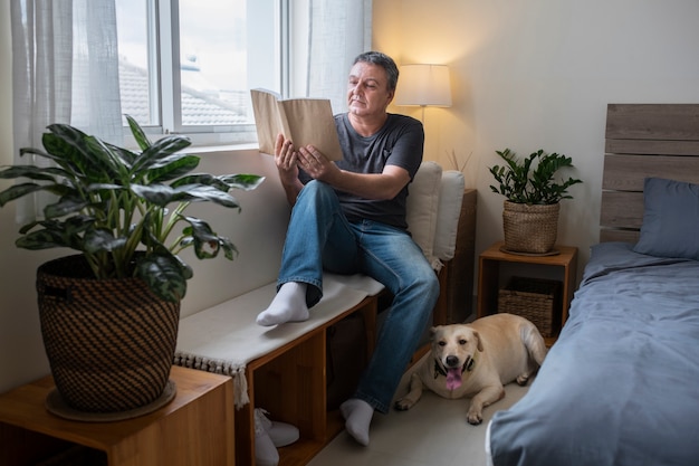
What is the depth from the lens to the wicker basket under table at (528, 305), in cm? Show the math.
Opposite edges: (497, 307), (562, 307)
Physical size across the line of sight ≈ 29.2 cm
Size in the image = 562 - 497 = 65 px
Focal length ≈ 730 px
Depth = focal length · physical size / size in the image = 730 · 29.2 / 65 = 327.9 cm
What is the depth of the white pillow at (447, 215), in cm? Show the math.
Opposite edges: (454, 170), (444, 261)
Physical size across the line of sight ≈ 37.5 cm
Size in the image = √((454 - 444)² + (261 - 170)²) = 92 px
Depth = focal length · physical size / size in the image = 730 · 37.5 / 92 = 297.6 cm
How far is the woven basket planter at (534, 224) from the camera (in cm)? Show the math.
Opposite edges: (503, 227), (557, 227)
Physical size across the line of sight ≈ 24.5 cm
Size in the image = 557 - 503 = 54 px
Depth = focal length · physical size / size in the image = 730 · 24.5 / 54 = 331.2 cm
